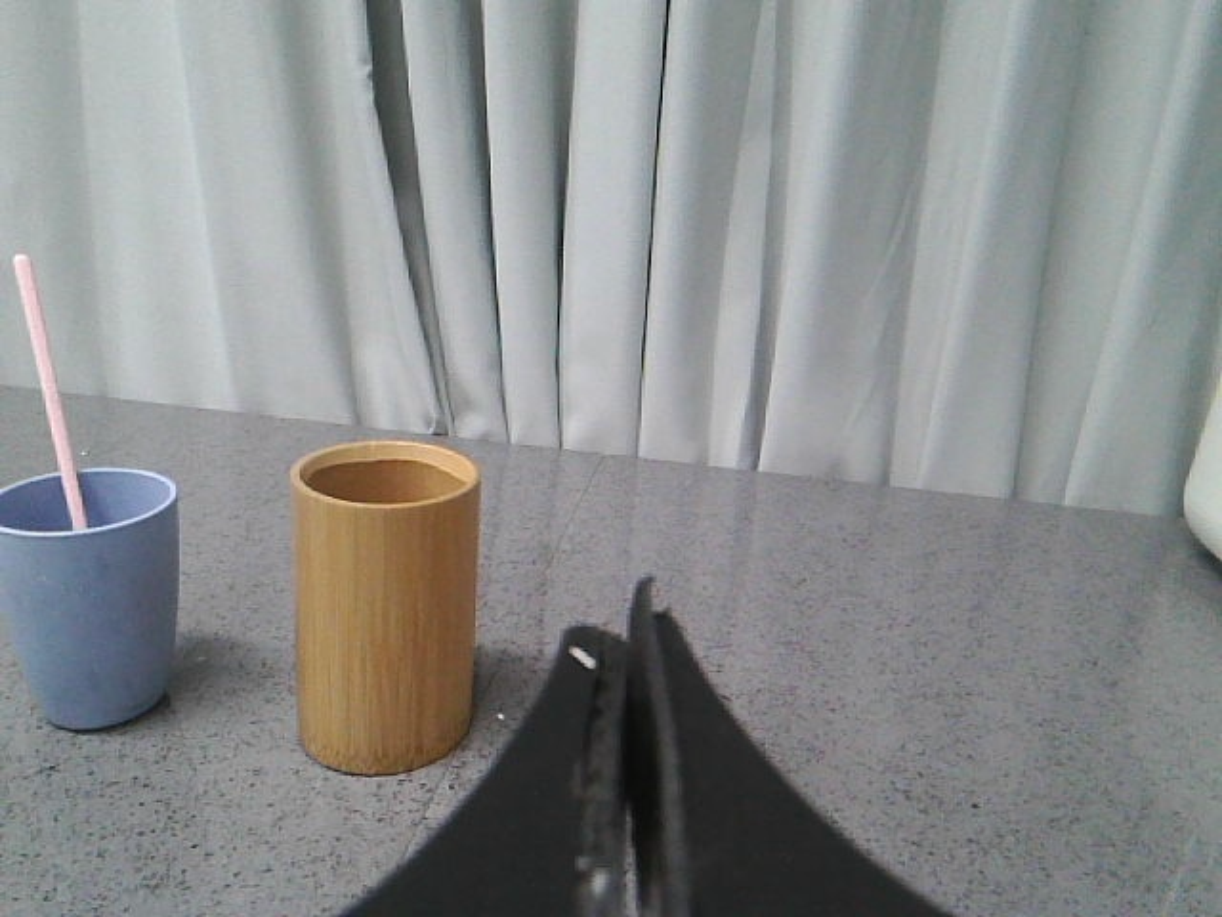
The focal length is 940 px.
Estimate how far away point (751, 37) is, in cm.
74.9
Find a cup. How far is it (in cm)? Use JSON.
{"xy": [90, 593], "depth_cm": 40.6}
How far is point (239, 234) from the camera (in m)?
0.835
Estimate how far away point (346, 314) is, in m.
0.865
